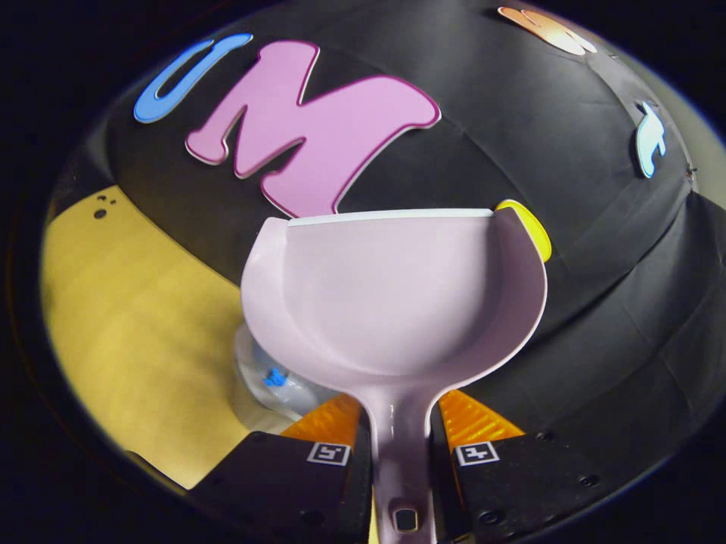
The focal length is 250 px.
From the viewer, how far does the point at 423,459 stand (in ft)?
0.237

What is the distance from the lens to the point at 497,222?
0.165 metres

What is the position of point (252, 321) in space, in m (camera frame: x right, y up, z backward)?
(-0.069, -0.033, -0.136)

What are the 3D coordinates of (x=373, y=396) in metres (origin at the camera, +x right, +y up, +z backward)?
(0.003, -0.072, -0.110)

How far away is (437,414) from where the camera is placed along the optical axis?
9.3cm

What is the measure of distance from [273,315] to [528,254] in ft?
0.597

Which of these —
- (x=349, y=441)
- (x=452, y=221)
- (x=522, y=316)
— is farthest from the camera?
(x=452, y=221)

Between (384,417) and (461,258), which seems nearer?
(384,417)

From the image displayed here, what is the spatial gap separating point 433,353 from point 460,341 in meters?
0.021

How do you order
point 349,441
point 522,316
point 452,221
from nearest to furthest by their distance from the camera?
point 349,441, point 522,316, point 452,221

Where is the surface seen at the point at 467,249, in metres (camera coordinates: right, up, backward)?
(0.076, 0.019, -0.164)

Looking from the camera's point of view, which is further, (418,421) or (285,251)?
(285,251)

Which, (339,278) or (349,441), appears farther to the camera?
(339,278)

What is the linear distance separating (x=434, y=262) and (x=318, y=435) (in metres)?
0.142

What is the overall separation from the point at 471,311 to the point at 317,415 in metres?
0.122

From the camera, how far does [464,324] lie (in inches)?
5.85

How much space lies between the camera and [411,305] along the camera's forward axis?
0.161m

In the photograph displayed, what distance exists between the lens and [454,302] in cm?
15.5

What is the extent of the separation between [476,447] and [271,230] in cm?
20.2

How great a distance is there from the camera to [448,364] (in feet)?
0.446

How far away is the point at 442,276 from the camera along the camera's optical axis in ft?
0.532

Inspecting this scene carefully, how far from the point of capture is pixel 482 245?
16.3 centimetres

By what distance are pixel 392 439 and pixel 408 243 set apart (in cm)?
14.3
